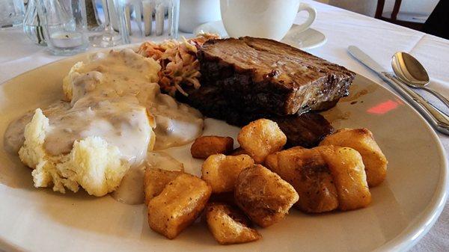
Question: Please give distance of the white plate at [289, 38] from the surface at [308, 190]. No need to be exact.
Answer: 29 cm

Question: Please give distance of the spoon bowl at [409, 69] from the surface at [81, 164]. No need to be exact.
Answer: 32 cm

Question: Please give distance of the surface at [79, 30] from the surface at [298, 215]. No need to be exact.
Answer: 32 cm

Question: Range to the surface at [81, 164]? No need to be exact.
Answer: 39 cm

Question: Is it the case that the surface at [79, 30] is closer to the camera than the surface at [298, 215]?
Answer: Nope

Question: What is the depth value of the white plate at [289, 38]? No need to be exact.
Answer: 64 cm

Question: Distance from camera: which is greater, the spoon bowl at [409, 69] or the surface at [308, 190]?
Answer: The spoon bowl at [409, 69]

